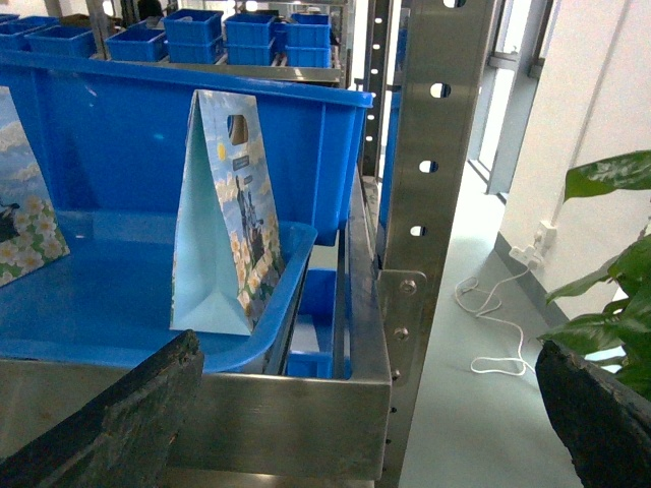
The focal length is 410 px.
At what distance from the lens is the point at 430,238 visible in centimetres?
30.7

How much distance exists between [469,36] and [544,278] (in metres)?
1.663

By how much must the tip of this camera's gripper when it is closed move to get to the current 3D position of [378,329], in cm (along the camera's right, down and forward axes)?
(1.8, 2.7, 15.8)

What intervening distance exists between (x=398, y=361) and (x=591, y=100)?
53.72 inches

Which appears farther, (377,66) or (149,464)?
(377,66)

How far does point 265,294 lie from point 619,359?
35.31 inches

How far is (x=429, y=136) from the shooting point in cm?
27.1

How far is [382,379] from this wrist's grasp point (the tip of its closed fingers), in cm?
12.2

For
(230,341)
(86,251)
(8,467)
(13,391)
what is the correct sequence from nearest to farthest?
(8,467) → (13,391) → (230,341) → (86,251)

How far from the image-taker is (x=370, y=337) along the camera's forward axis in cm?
25.3

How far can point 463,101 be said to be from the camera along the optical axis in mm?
259

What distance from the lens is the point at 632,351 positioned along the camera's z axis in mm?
801

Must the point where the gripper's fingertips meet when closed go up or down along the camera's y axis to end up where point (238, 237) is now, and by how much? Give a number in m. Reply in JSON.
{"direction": "up", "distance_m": 0.031}

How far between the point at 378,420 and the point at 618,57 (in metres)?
1.446

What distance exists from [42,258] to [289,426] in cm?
29.6

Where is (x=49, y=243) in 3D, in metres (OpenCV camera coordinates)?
(-0.264, -0.007, 0.373)

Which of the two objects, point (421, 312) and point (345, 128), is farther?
point (345, 128)

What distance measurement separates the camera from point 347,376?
0.229 meters

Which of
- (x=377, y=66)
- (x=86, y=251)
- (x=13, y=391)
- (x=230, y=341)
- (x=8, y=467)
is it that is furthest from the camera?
(x=377, y=66)

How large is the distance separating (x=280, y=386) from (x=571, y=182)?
2.821 feet

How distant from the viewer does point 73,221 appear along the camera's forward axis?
1.452ft

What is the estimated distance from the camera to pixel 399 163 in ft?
0.919

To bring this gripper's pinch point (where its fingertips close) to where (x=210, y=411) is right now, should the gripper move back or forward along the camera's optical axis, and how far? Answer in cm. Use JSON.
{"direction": "forward", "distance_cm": 10.9}

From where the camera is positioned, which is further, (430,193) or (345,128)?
(345,128)

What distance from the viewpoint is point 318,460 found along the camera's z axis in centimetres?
21.8

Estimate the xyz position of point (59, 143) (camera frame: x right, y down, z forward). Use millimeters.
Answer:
(-290, -112, 425)

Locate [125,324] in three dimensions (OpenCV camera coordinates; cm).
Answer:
(-14.9, 5.3, 28.8)
